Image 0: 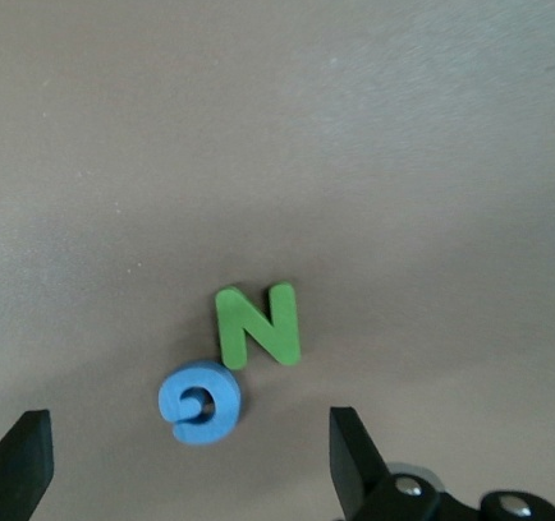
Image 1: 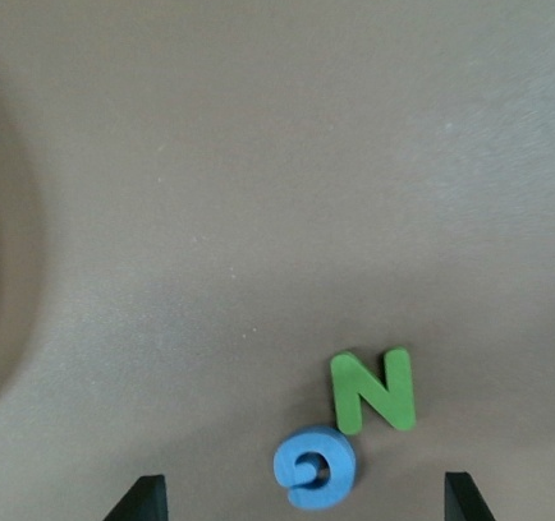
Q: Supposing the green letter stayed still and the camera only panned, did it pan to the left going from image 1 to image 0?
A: No
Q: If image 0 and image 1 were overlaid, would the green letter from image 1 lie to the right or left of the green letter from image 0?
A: Right
